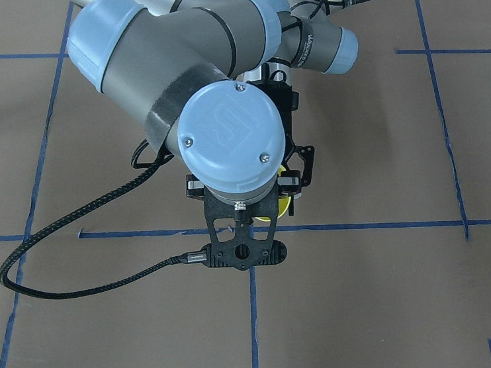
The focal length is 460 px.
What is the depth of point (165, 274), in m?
0.794
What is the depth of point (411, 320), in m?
0.781
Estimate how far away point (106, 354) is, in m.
0.742
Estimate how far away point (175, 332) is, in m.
0.758
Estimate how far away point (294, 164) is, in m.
0.893
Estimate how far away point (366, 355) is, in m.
0.755
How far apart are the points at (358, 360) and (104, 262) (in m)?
0.465
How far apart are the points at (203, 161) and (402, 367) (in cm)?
60.4
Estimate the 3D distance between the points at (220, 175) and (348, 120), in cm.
65.6
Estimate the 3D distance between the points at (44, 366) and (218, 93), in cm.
64.0
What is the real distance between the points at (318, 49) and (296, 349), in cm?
48.5
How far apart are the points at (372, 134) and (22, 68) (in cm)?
74.3
